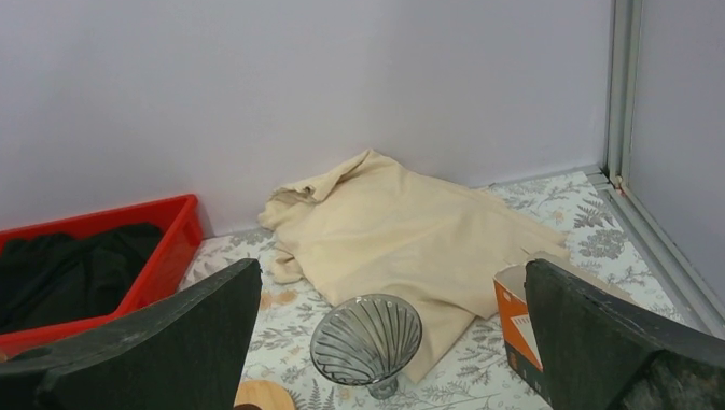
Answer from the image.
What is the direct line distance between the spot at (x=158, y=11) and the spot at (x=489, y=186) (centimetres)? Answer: 54.8cm
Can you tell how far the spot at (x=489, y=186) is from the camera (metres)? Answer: 0.759m
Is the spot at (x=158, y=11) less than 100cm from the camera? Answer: yes
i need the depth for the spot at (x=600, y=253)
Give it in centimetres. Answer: 56.5cm
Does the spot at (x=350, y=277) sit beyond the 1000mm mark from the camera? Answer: no
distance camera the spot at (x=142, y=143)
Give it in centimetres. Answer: 76.6cm
